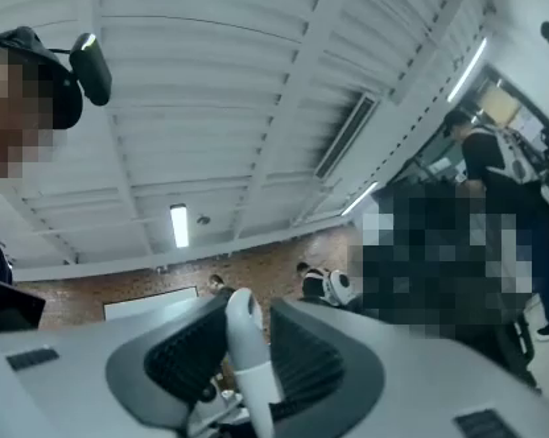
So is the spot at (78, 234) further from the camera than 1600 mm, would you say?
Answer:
yes
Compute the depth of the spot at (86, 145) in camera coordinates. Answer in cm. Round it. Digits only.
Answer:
135
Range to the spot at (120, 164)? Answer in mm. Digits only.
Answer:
1622
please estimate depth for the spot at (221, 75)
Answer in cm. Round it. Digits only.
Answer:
143
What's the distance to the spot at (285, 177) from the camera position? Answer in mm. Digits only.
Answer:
3177
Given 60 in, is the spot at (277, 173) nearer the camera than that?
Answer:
no
